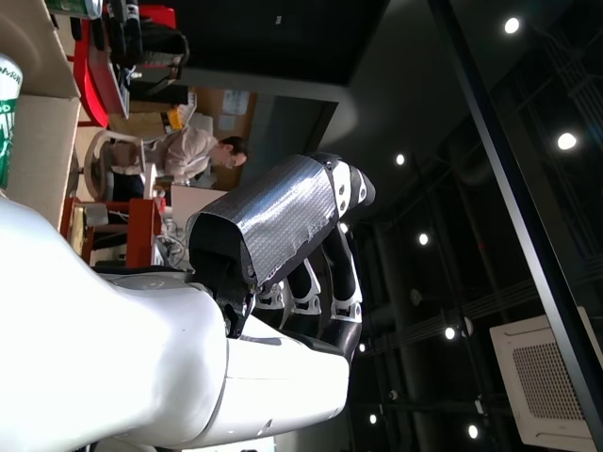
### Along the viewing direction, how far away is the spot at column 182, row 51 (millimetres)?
Estimated at 1678 mm.

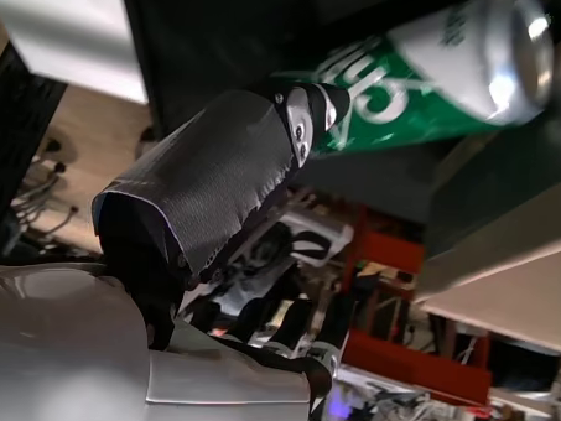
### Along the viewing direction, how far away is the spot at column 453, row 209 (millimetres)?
Estimated at 263 mm.

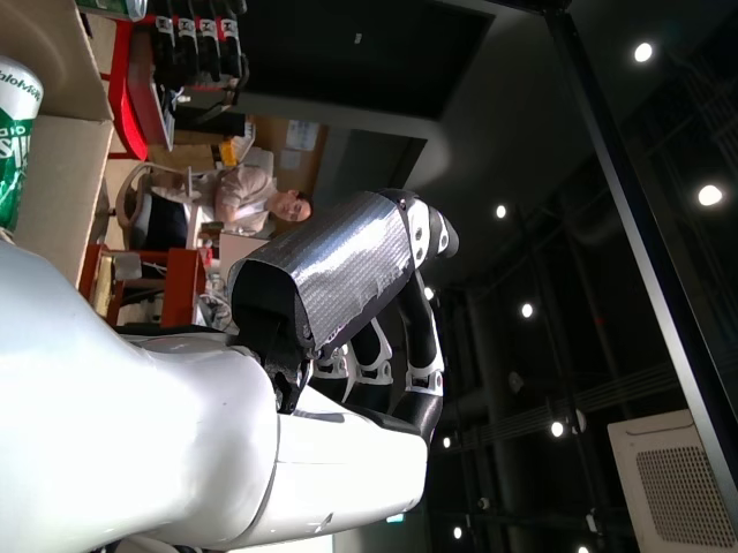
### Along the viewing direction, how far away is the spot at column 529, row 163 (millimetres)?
Estimated at 4012 mm.

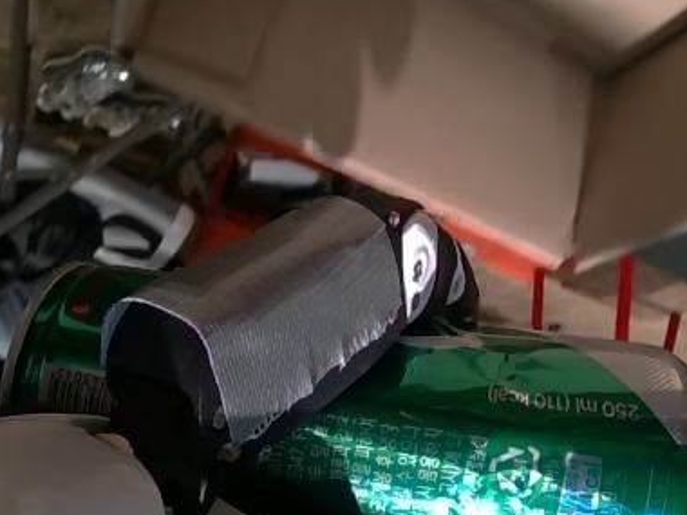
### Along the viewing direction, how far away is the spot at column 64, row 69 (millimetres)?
Estimated at 1599 mm.

